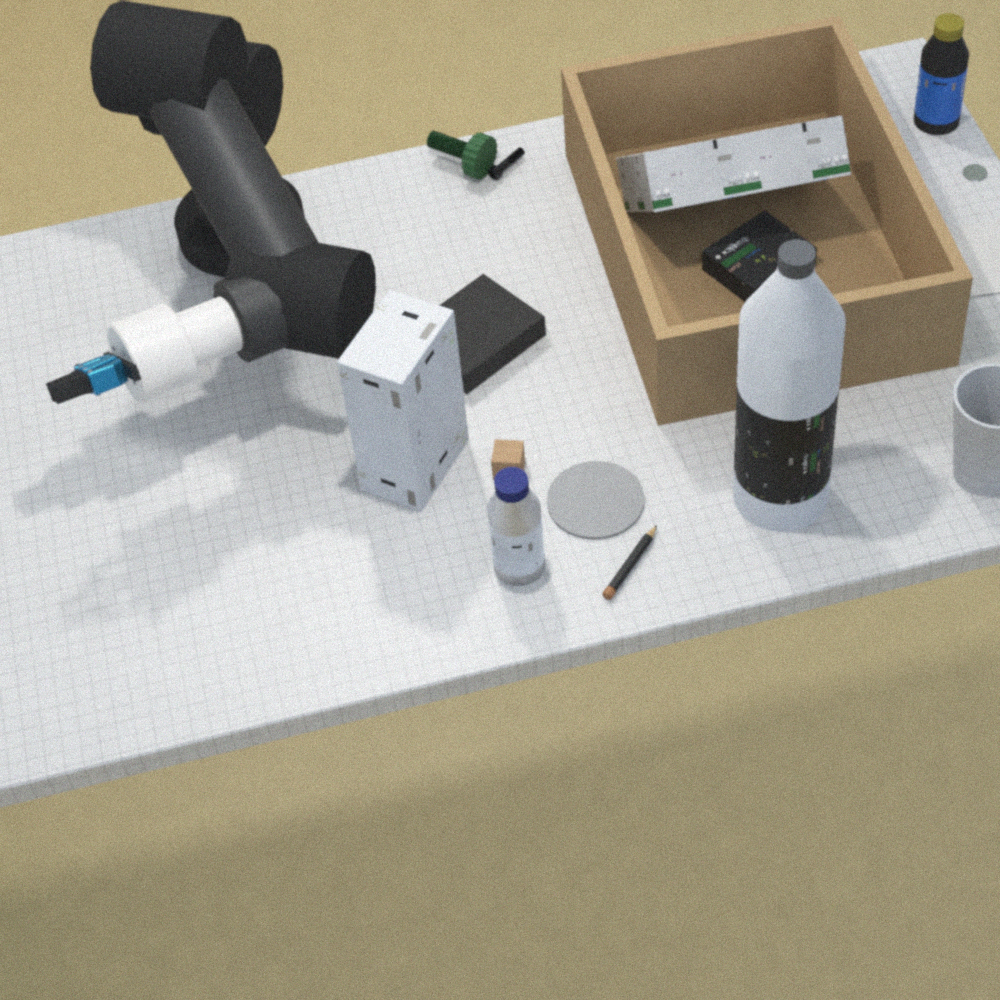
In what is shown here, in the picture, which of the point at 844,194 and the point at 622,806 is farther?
the point at 622,806

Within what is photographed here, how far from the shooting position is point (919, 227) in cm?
193.6

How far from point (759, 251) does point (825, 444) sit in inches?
12.92

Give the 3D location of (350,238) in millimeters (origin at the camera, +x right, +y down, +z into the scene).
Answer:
(-157, -275, 2112)

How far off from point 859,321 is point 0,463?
0.83 m

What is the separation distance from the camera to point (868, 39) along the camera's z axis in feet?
11.43

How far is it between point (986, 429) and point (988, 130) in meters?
1.70

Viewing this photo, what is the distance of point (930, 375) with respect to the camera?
6.361 ft

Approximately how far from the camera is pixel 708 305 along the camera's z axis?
2.01 meters

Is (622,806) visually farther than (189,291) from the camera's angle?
Yes

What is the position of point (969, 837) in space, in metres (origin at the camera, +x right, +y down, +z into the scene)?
(0.587, 0.422, 2.507)

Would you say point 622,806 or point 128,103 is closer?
point 128,103

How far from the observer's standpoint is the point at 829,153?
1951 mm

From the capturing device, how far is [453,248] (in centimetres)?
209.2

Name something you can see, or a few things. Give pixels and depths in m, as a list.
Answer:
- box [734,165]: 1.943 m
- bottle [787,394]: 1.686 m

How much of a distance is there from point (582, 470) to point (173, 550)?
1.276ft

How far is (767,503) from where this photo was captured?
180.5 cm

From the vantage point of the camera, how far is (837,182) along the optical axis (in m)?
2.11
